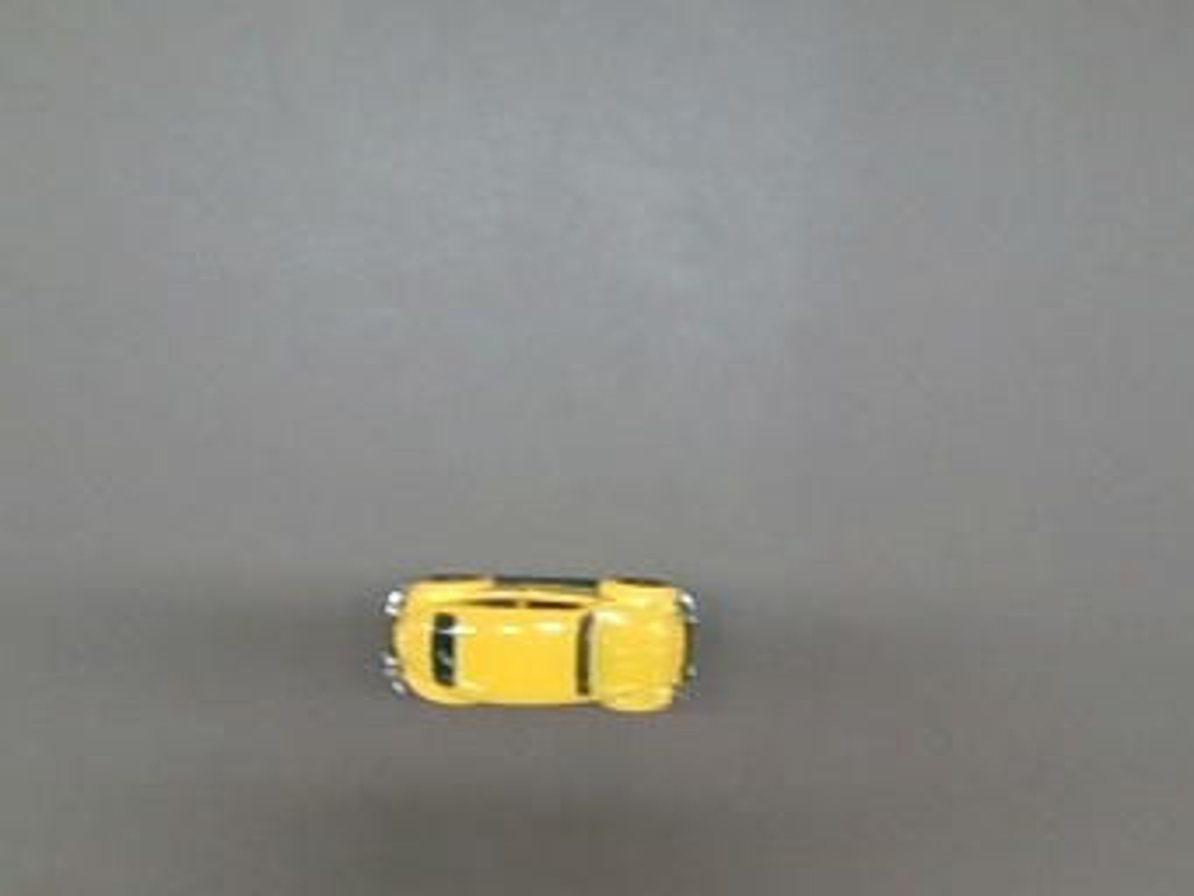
the car observed depth - 453 mm
gripper opening for the car - 41 mm
the car longest visible dimension - 102 mm
